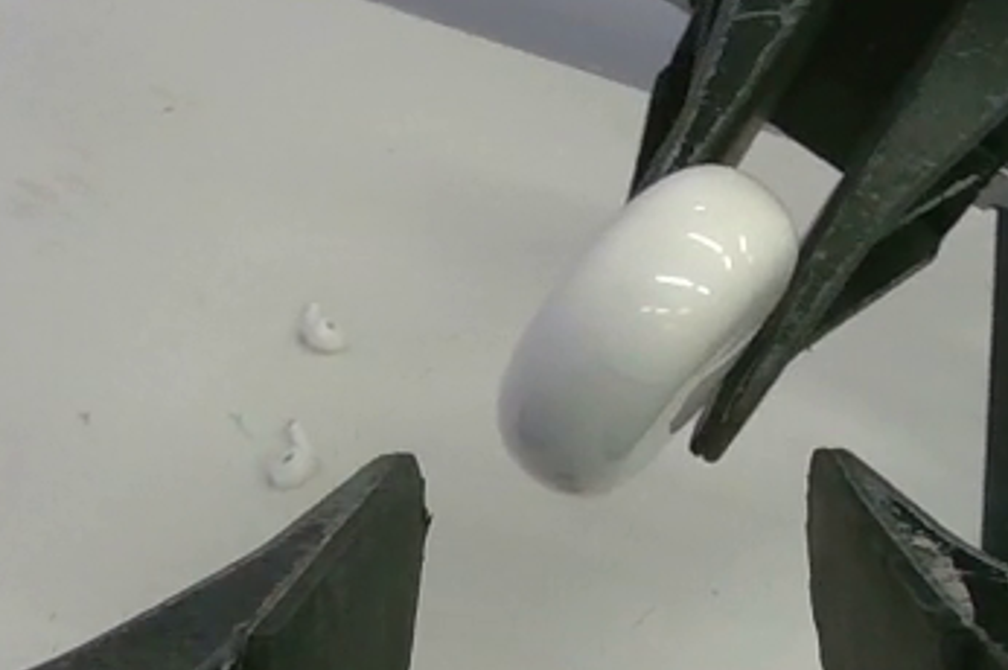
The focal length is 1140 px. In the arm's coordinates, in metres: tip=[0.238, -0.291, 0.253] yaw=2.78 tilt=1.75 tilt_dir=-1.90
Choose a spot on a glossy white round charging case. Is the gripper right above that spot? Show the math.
Glossy white round charging case: at (654, 313)
Where the gripper would land: (611, 473)
Error right in the image ≈ 0.000 m
Error up in the image ≈ -0.001 m
Image right, in the arm's axes = (cos(yaw), sin(yaw)) = (cos(2.78), sin(2.78)) = (-0.935, 0.354)
Image up, in the arm's axes = (-sin(yaw), cos(yaw)) = (-0.354, -0.935)
Move = error right * image right + error up * image up = 0.000 * (-0.935, 0.354) + (-0.001) * (-0.354, -0.935) = (0.000, 0.001) m
New position = tip + move = (0.238, -0.291) + (0.000, 0.001) = (0.238, -0.290) m
Length of the move = sqrt(0.000^2 + 0.001^2) = 0.001 m
Lined up (within 0.02 m)? 0.001 < 0.02, so yes
